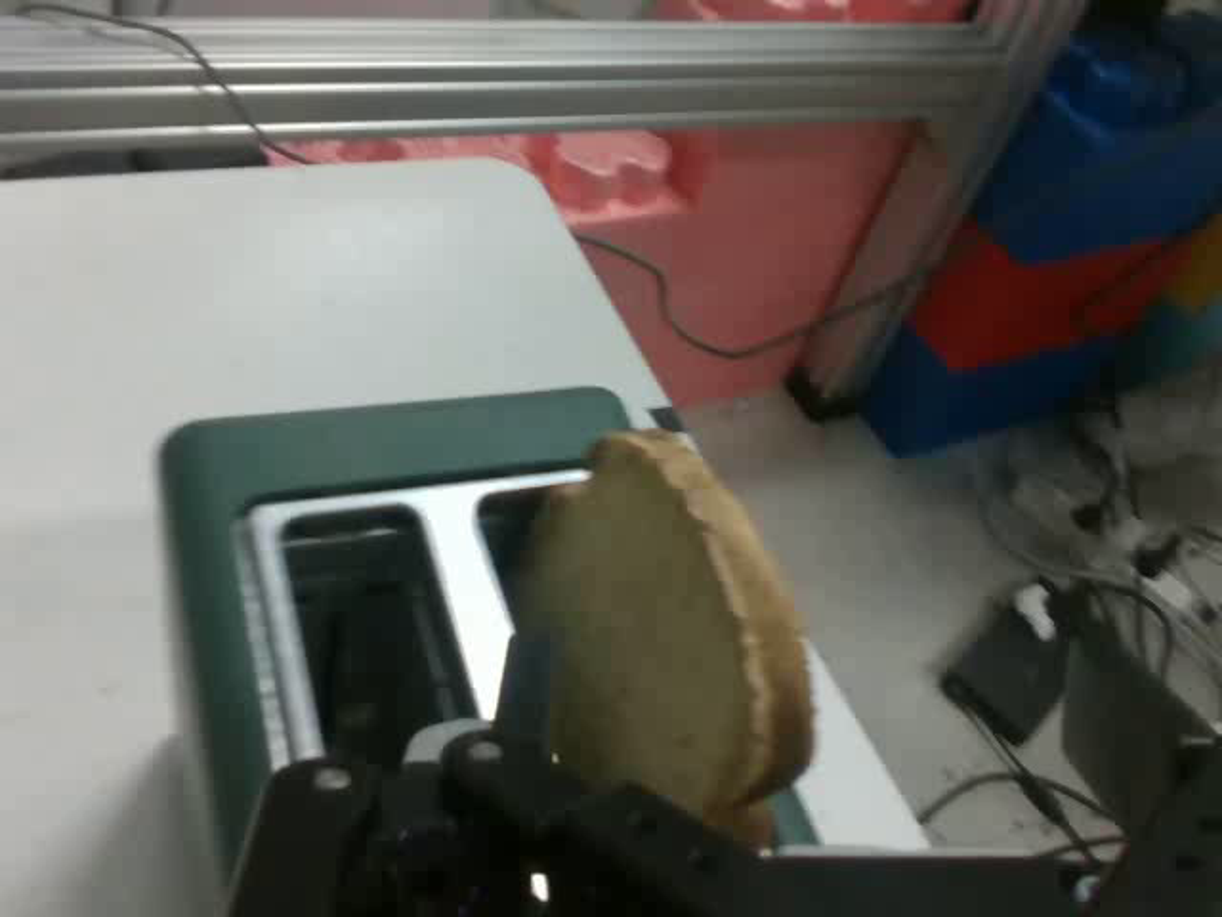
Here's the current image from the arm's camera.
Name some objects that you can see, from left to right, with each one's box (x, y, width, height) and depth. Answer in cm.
aluminum frame: [0, 17, 1006, 136]; 70.4 cm
pink plastic block: [265, 136, 268, 34]; 105.0 cm
pink plastic block: [544, 130, 126, 82]; 104.3 cm
blue plastic block: [863, 325, 252, 132]; 136.8 cm
red plastic block: [909, 222, 277, 149]; 124.5 cm
black power adapter: [941, 590, 147, 155]; 122.4 cm
blue plastic block: [974, 15, 248, 249]; 110.3 cm
blue plastic block: [1117, 298, 105, 90]; 142.0 cm

